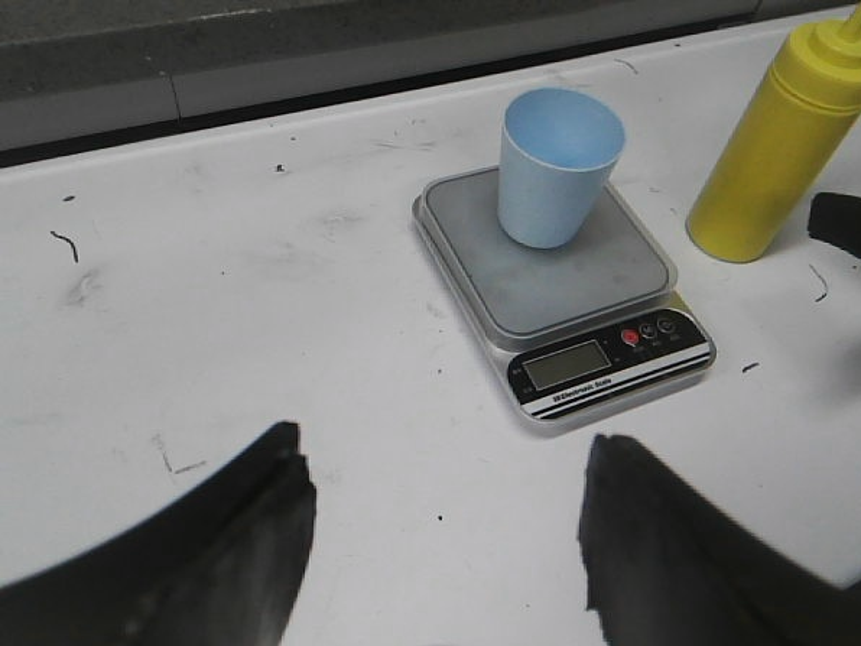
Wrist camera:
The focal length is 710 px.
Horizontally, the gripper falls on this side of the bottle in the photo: left
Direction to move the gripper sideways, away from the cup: left.
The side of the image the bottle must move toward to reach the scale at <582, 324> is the left.
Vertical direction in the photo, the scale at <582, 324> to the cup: up.
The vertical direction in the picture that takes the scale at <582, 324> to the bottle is up.
